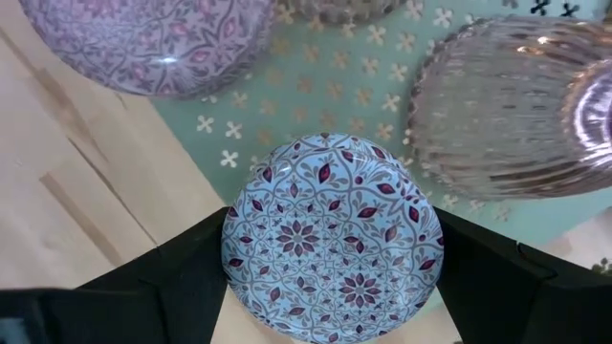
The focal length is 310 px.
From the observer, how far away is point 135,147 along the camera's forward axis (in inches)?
9.94

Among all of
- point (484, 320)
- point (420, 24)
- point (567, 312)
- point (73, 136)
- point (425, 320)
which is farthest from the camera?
point (425, 320)

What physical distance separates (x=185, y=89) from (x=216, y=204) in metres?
0.197

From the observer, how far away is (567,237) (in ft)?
0.907

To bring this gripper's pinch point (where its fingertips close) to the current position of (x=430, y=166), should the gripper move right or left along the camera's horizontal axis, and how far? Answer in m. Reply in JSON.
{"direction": "right", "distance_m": 0.036}

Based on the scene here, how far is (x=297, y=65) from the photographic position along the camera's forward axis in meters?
0.108

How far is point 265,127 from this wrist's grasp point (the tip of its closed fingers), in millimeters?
43

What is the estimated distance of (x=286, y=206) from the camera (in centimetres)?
8.0

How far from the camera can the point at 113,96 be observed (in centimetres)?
24.4

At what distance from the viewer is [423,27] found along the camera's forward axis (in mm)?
103

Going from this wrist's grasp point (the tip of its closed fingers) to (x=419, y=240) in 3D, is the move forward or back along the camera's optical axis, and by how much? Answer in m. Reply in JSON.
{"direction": "back", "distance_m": 0.028}

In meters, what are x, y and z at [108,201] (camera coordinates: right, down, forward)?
(-0.165, 0.026, 0.261)

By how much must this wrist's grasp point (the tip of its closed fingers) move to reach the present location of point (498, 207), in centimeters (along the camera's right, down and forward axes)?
(6.8, -0.3, 1.5)

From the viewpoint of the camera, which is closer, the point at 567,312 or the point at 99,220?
the point at 567,312

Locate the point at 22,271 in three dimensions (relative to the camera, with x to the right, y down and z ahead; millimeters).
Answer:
(-249, 90, 272)

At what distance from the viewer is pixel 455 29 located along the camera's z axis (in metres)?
0.101

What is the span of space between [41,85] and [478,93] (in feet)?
0.988

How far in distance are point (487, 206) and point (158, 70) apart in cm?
12.6

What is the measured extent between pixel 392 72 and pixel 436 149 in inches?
1.22

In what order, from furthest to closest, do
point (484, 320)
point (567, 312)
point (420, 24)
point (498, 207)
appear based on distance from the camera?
1. point (498, 207)
2. point (420, 24)
3. point (484, 320)
4. point (567, 312)

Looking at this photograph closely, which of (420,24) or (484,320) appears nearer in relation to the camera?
(484,320)

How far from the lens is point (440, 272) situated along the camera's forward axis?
88mm

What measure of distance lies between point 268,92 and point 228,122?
0.019m

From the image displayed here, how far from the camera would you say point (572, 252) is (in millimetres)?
278

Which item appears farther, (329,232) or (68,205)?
(68,205)

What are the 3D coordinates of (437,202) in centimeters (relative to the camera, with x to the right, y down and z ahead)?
(5.3, 1.2, 12.2)
